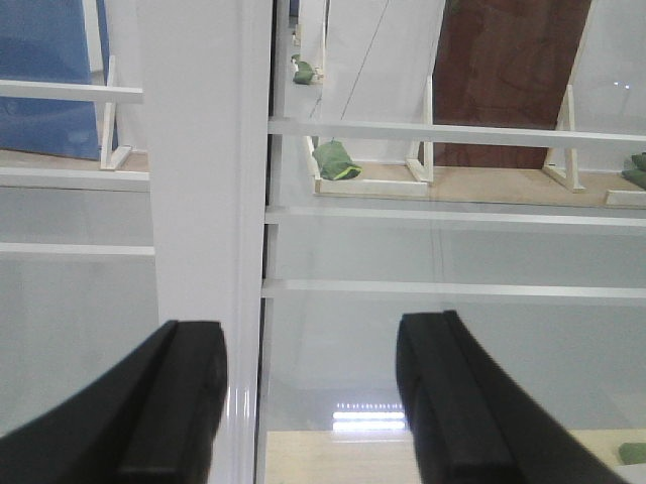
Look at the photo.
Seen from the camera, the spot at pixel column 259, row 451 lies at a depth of 48.4 cm.
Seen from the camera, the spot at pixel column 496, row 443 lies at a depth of 7.4 cm.
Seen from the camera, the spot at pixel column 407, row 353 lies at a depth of 10.1 cm.
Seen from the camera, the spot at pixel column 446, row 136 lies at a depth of 37.9 cm.
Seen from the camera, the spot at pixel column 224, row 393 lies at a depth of 11.3 cm.
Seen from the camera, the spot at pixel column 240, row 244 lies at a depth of 37.0 cm.
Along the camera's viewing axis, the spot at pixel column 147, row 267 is 39.7 cm out.
